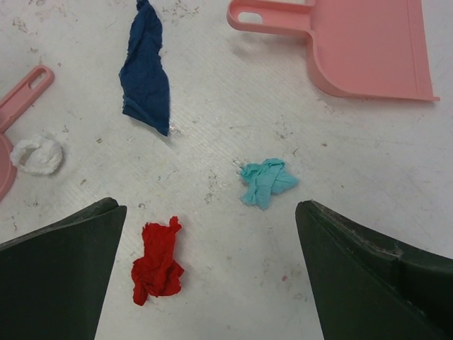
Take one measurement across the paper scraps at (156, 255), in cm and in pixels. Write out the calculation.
Physical size ≈ 6.5 cm
Endpoints: (154, 222), (159, 296)
Size in pixels = sqrt((159 - 154)^2 + (296 - 222)^2) = 74 px
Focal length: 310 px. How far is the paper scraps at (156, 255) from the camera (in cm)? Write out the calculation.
Distance = focal length * physical size / size in pixels = 310 * 6.5 / 74 = 27.2 cm
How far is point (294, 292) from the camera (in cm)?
27.8
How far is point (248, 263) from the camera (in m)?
0.28
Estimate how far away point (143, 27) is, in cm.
29.8
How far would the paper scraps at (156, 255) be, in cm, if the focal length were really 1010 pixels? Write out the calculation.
Distance = focal length * physical size / size in pixels = 1010 * 6.5 / 74 = 88.7 cm
